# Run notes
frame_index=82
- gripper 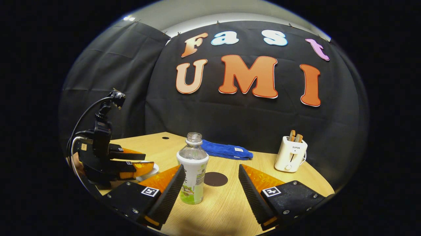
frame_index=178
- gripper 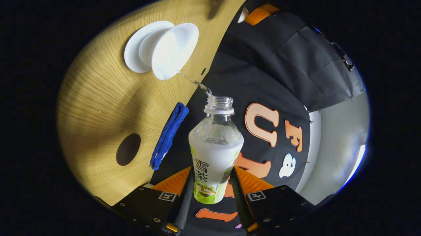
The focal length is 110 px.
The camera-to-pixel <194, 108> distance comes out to 58 centimetres.
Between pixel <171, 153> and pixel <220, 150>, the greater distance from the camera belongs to pixel <171, 153>.
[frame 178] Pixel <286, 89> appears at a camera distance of 76 centimetres.
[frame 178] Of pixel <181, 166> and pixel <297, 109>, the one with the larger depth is pixel <297, 109>.
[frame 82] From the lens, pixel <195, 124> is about 71 centimetres away.
